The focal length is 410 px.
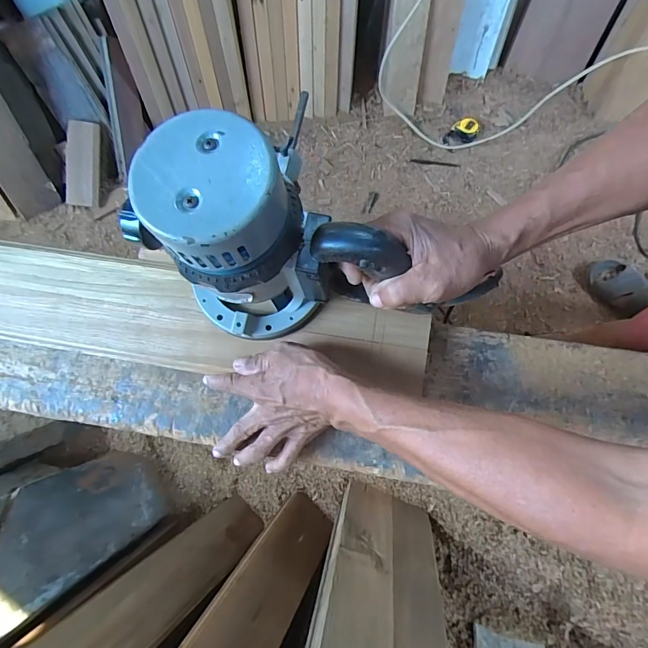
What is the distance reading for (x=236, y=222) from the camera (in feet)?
0.871

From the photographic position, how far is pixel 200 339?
0.457m

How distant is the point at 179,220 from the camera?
268 millimetres

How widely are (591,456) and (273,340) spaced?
0.304 meters

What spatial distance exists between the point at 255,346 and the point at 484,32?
1.286 meters

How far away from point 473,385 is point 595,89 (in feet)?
4.212

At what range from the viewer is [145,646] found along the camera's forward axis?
577 millimetres

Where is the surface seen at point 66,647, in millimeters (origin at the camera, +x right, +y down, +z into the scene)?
(-332, 416, 523)

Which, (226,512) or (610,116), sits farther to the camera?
(610,116)

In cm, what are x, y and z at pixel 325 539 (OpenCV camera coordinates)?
(0.3, 44.0, 83.1)

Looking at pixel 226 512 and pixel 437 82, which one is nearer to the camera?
pixel 226 512

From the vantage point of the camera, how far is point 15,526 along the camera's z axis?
2.168ft

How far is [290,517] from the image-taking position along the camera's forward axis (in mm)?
846

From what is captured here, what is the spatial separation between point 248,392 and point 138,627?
454 millimetres

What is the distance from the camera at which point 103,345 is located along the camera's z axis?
1.519ft

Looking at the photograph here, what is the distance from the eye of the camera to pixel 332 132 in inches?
49.03

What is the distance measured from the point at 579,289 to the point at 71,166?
144.7 centimetres

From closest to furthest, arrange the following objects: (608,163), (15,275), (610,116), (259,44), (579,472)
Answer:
(579,472) → (608,163) → (15,275) → (259,44) → (610,116)

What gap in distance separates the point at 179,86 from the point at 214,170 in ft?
3.412

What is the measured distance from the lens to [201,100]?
1154mm

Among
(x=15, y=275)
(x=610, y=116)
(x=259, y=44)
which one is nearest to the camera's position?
(x=15, y=275)

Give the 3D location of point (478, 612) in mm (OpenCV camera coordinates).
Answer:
(292, 545, 768)
